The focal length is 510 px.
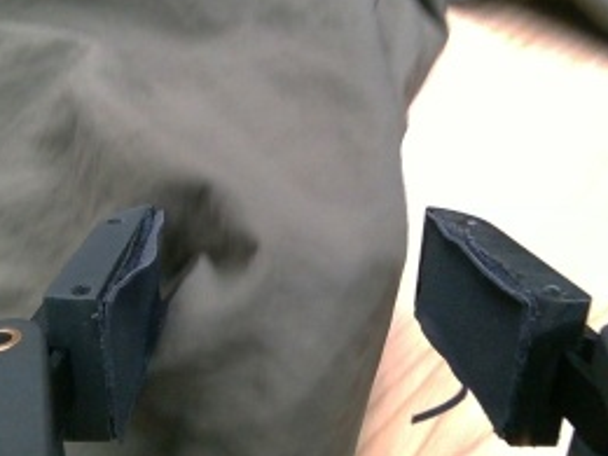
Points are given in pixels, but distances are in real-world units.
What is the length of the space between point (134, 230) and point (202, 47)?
0.352 ft

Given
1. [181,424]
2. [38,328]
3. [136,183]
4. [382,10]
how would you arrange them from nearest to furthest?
[38,328], [181,424], [136,183], [382,10]

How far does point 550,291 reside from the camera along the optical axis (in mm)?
74

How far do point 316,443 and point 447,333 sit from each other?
35mm

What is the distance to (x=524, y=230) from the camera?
6.70 inches

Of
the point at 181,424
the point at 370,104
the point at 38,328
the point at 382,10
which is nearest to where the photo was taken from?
the point at 38,328

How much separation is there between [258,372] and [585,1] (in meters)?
0.203

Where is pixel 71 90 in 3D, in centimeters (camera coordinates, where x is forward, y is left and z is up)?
(15.4, 7.4, 4.4)

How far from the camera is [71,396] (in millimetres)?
67

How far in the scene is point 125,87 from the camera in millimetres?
160

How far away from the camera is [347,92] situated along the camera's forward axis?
0.533 ft

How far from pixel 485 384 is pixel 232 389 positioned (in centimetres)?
4.8

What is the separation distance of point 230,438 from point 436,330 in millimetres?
45

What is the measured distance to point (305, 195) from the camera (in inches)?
5.30

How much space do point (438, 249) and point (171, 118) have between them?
9.8 centimetres

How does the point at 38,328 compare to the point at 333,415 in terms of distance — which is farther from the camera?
the point at 333,415

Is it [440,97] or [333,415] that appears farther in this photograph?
[440,97]

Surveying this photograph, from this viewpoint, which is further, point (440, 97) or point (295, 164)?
point (440, 97)

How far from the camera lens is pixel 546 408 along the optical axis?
75 mm

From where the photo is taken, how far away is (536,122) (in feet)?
0.639

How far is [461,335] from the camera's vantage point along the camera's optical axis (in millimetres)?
87

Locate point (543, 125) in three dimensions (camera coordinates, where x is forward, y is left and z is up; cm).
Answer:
(19.5, -8.7, 3.8)

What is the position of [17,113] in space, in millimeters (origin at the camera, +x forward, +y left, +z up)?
(151, 91, 36)
